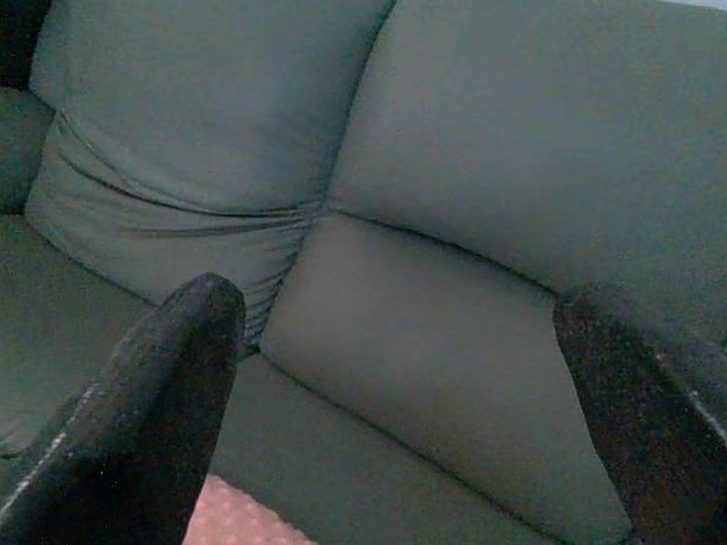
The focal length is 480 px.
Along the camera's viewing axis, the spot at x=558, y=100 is 18.6 inches out.
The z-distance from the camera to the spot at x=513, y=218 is 20.1 inches.
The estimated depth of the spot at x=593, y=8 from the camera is 19.0 inches.
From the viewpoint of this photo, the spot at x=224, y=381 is 3.6 inches away.
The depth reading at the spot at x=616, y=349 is 3.1 inches.
